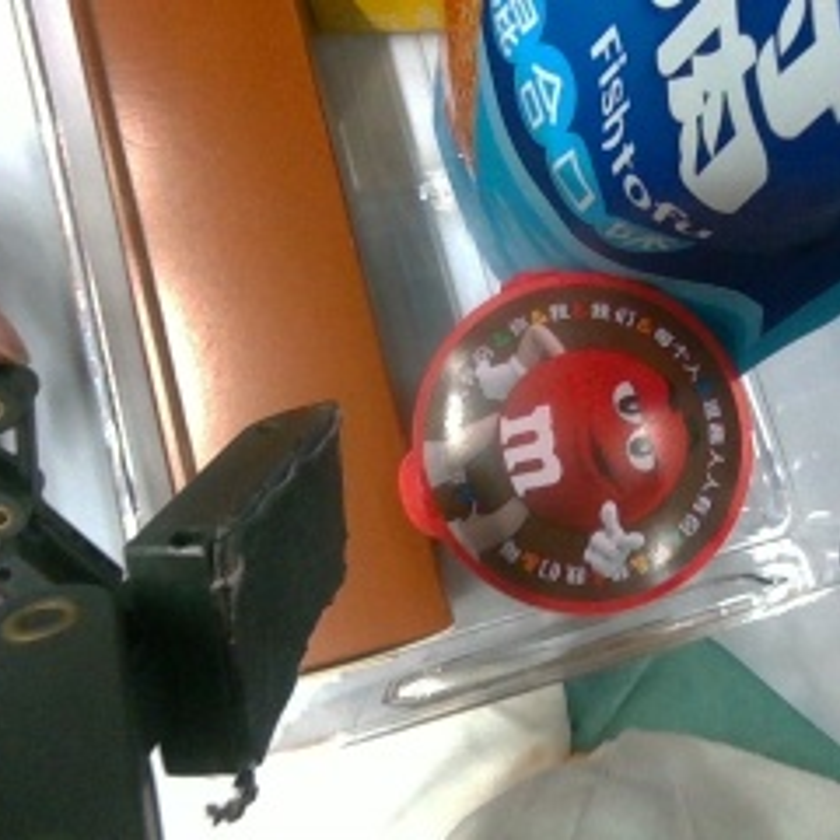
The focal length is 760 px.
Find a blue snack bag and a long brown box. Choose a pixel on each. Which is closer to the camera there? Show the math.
Blue snack bag: pixel (694, 141), depth ≈ 9.2 cm
Long brown box: pixel (239, 246), depth ≈ 15.8 cm
Compare the depths: 9.2 < 15.8
Closer to the camera: blue snack bag
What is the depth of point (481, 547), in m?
0.134
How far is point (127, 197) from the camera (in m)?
0.157
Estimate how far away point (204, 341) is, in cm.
15.5
